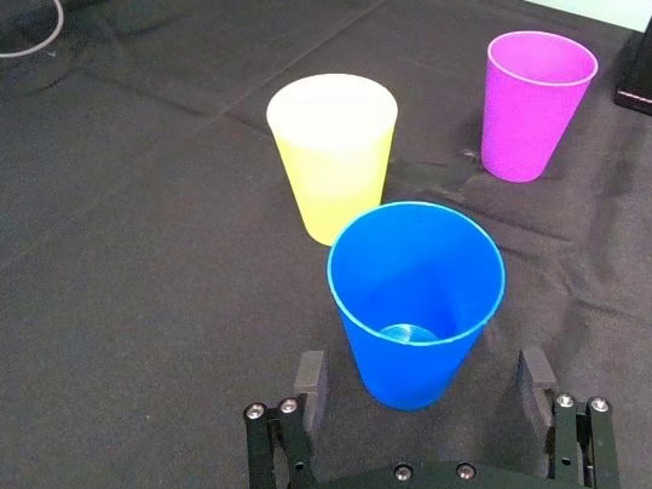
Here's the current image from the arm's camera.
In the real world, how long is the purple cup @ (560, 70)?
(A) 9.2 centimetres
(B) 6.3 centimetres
A
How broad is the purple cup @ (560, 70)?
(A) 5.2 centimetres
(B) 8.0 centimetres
A
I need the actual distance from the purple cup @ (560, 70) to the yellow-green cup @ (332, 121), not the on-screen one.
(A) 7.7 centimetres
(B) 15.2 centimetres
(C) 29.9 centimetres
B
